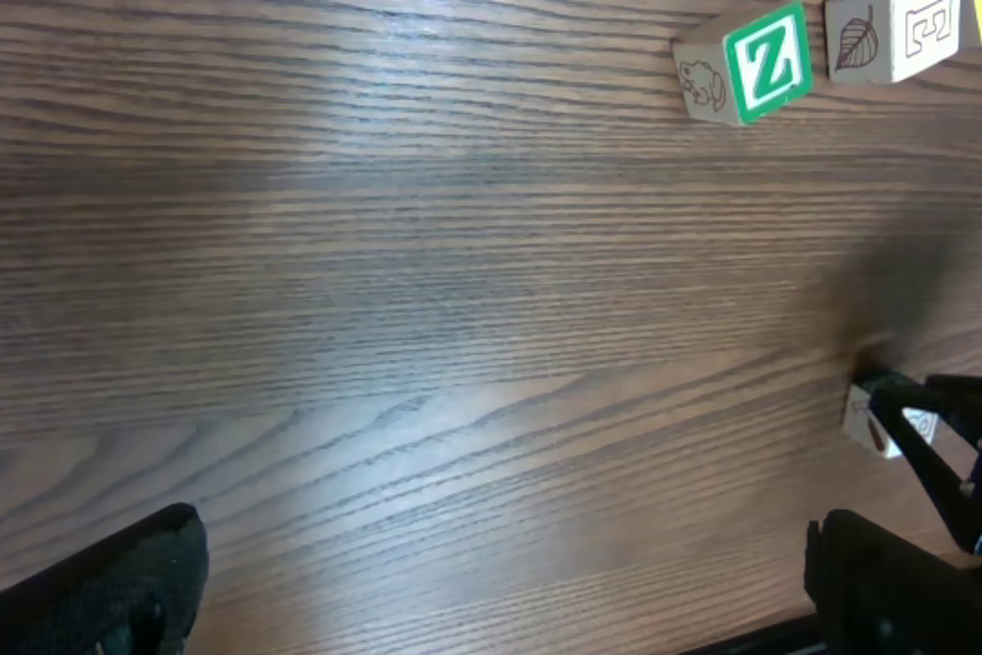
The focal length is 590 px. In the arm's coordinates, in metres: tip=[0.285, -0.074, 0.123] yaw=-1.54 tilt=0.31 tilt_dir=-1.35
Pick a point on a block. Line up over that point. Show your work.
Block: pixel (742, 55)
Going straight down, the gripper lands at: (389, 283)
Gap right in the image ≈ 0.112 m
Gap up in the image ≈ 0.078 m
Image right, in the arm's axes = (cos(yaw), sin(yaw)) = (cos(-1.54), sin(-1.54)) = (0.031, -1.000)
Image up, in the arm's axes = (-sin(yaw), cos(yaw)) = (1.000, 0.031)
Move = gap right × image right + gap up × image up = 0.112 × (0.031, -1.000) + 0.078 × (1.000, 0.031) = (0.081, -0.110) m
Goal = tip + move = (0.285, -0.074) + (0.081, -0.110) = (0.366, -0.184) m
Length of the move = √(0.081² + (-0.110)²) = 0.137 m
Lined up to begin with (within 0.02 m)? 0.137 ≥ 0.02, so no
